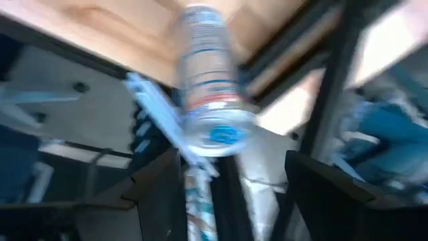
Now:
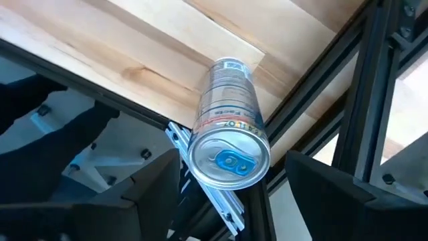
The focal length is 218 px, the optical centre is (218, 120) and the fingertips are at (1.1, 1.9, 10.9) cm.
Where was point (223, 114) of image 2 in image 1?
[215, 92]
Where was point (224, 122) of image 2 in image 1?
[218, 100]
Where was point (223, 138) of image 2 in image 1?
[218, 117]
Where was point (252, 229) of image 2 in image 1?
[226, 176]
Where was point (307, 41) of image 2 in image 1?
out of view
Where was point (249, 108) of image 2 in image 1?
[233, 76]
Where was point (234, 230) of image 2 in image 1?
[207, 176]
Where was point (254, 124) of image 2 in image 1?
[240, 95]
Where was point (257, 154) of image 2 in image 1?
[244, 121]
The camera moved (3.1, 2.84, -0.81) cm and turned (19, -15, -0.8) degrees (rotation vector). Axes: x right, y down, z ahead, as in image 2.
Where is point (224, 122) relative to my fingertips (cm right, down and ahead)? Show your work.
Same point in image 1: (218, 100)
Lens distortion: small
Corrected for the turn = (218, 100) rotated by (-19, 15, 0.8) degrees = (278, 175)
Disparity in x = 278 - 224 = 54 px
Pixels from centre = 278 - 218 = 60 px
Depth = (focal length · move right - pixels from centre · move ahead) / disparity = (218 · 3.1 - 60 · (-0.81)) / 54 = (675.8 - (-48.6)) / 54 = 724.4 / 54 = 13.4 cm
Right of the camera = (x - centre x) · depth / focal length = (224 - 218) · 13.4 / 218 = 0.4 cm
Down from the camera = (y - centre y) · depth / focal length = (122 - 120) · 13.4 / 218 = 0.1 cm
Offset = (right, down, depth) - fingertips = (0.4, 0.1, 13.4) - (1.1, 1.9, 10.9) = (-0.7, -1.8, 2.5) cm
Is that point where the fingertips would close? no
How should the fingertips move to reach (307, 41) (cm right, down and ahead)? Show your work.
Same point in image 1: out of view, so can't triangulate
Depth by eye ≈ 21.8 cm
Right of the camera = (x - centre x) · depth / focal length = (307 - 218) · 21.8 / 218 = 8.9 cm
Down from the camera = (y - centre y) · depth / focal length = (41 - 120) · 21.8 / 218 = -7.9 cm
Offset = (right, down, depth) - fingertips = (8.9, -7.9, 21.8) - (1.1, 1.9, 10.9) = (7.8, -9.8, 10.9) cm
Is that point where the fingertips would close? no
